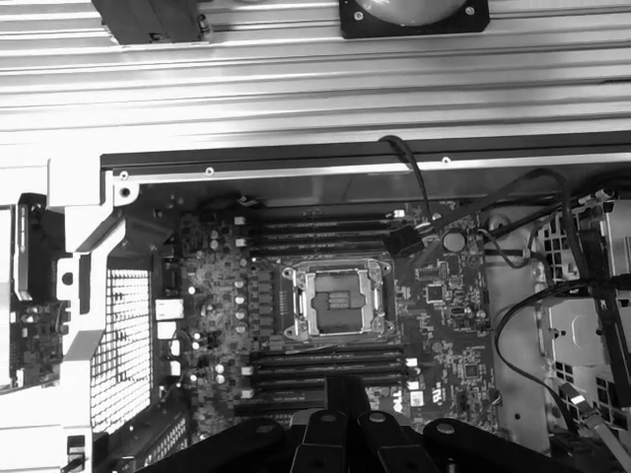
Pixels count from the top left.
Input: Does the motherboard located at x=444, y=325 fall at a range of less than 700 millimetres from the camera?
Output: yes
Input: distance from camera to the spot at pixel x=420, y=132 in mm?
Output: 402 millimetres
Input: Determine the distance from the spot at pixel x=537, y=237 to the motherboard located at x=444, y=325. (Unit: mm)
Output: 133 millimetres
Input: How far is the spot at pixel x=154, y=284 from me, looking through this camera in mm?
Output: 340 millimetres
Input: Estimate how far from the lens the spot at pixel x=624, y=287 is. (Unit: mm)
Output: 285 millimetres
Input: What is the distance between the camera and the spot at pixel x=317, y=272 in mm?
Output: 367 millimetres
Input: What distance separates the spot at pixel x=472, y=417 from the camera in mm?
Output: 357 millimetres
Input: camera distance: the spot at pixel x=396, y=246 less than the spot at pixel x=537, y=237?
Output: yes
